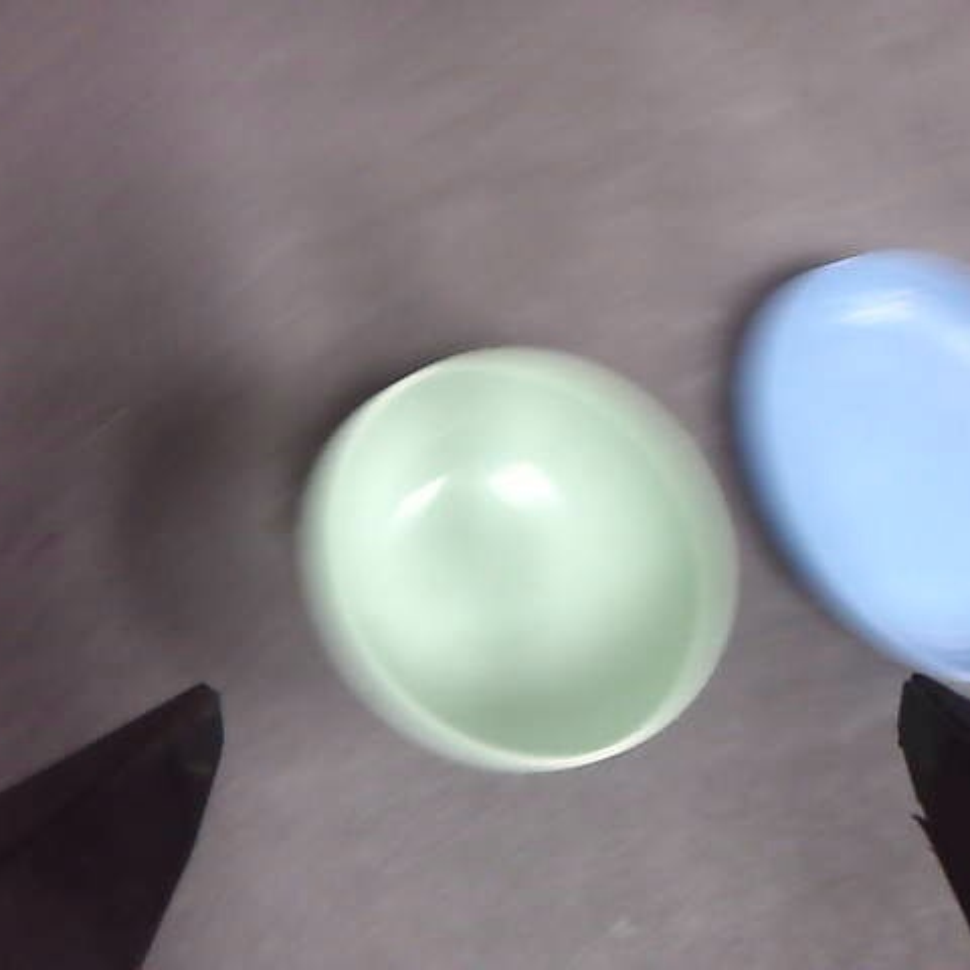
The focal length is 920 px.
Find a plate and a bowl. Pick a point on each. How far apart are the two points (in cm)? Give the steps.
Plate: pixel (940, 467), depth ≈ 41.9 cm
Bowl: pixel (520, 556), depth ≈ 34.6 cm
Offset in the image plane ≈ 19.1 cm
Depth offset = 41.9 − 34.6 = 7.3 cm
Distance = √(offset in the image plane² + depth offset²) = √(19.1² + 7.3²) = 20.4 cm
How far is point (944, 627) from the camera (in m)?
0.395
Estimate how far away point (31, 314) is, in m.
0.315
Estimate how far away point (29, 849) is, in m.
0.085
